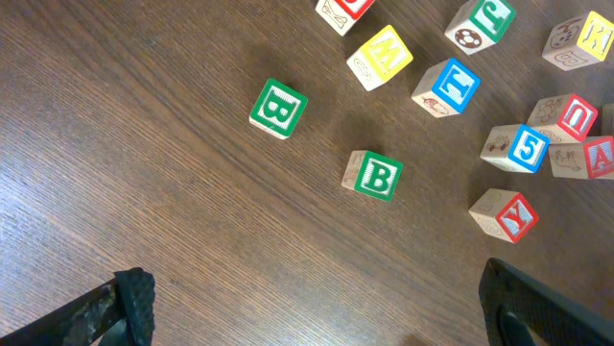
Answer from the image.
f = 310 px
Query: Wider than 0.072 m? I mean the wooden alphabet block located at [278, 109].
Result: No.
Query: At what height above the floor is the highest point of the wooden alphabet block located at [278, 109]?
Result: 0.03 m.
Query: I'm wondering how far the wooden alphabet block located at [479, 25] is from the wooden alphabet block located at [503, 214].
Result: 0.14 m.
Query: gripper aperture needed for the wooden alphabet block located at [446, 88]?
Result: 0.04 m.
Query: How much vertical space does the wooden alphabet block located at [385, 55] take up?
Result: 0.03 m.
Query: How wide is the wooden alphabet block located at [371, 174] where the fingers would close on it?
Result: 0.04 m.
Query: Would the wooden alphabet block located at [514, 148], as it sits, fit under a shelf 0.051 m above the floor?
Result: Yes.
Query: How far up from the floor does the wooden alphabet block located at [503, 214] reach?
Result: 0.03 m.
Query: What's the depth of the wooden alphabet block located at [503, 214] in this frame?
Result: 0.24 m.
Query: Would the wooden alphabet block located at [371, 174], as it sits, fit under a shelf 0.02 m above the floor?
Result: No.
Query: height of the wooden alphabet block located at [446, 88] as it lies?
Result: 0.03 m.
